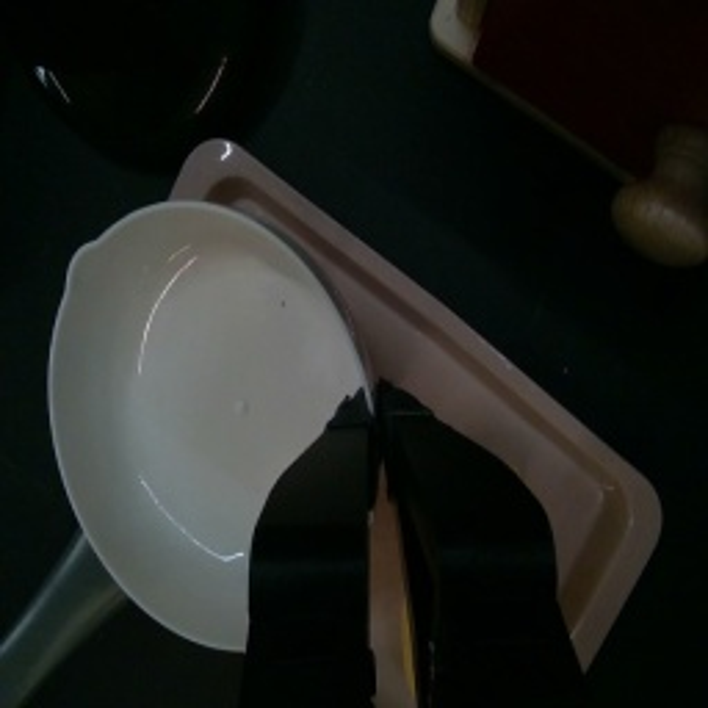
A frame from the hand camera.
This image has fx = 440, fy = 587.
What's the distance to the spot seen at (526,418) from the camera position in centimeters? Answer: 15.4 centimetres.
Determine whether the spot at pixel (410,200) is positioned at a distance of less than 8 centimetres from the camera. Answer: No.
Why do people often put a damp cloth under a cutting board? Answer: To stop it slipping
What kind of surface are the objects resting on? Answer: A dark, plain surface
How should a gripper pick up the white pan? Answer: Grip it firmly by its handle and keep it level while lifting.
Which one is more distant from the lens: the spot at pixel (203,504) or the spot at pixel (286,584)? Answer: The spot at pixel (203,504), by depth.
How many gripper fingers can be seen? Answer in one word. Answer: Two
